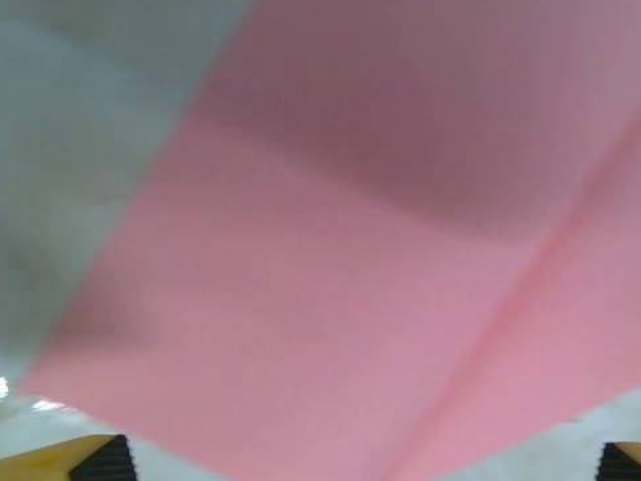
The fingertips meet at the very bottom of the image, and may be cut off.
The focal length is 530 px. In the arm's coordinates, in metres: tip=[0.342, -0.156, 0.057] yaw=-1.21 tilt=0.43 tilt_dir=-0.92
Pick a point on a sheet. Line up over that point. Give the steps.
Sheet: at (343, 350)
Spot straight below the gripper: (297, 360)
Error right in the image ≈ 0.012 m
Error up in the image ≈ 0.001 m
Image right, in the arm's axes = (cos(yaw), sin(yaw)) = (cos(-1.21), sin(-1.21)) = (0.353, -0.936)
Image up, in the arm's axes = (-sin(yaw), cos(yaw)) = (0.936, 0.353)
Move = error right · image right + error up · image up = 0.012 · (0.353, -0.936) + 0.001 · (0.936, 0.353) = (0.005, -0.011) m
New position = tip + move = (0.342, -0.156) + (0.005, -0.011) = (0.347, -0.167) m
Length of the move = √(0.005² + (-0.011)²) = 0.012 m
Already lined up (within 0.02 m)? 0.012 < 0.02, so yes
